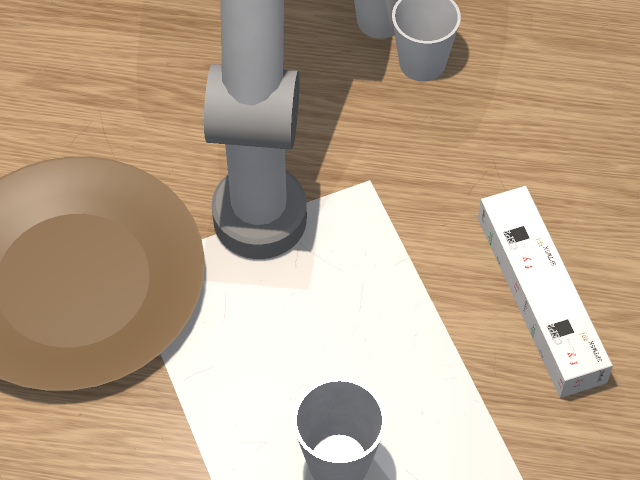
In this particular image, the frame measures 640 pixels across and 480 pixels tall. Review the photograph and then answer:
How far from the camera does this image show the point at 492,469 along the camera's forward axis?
1403 millimetres

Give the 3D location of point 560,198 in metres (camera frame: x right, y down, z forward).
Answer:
(0.231, -0.040, 1.546)

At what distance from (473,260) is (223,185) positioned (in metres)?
0.245

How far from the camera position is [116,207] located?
1.533 m

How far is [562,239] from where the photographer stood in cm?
152.2

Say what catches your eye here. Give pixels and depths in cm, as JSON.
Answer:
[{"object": "box", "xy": [544, 292], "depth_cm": 145.1}]

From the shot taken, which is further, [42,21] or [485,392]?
[42,21]

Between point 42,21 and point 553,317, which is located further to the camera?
point 42,21

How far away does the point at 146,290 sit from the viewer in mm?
1491

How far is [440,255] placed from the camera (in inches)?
59.60

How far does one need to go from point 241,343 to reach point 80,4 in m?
0.433

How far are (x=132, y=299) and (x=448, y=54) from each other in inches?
15.69

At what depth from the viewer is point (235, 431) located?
1.422 m

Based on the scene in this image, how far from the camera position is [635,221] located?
153.2 cm

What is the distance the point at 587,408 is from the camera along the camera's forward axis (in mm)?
1432

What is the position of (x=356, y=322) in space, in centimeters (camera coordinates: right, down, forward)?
(3.4, 7.6, 147.7)

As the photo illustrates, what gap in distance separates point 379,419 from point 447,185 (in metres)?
0.302

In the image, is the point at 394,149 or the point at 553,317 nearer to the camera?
the point at 553,317
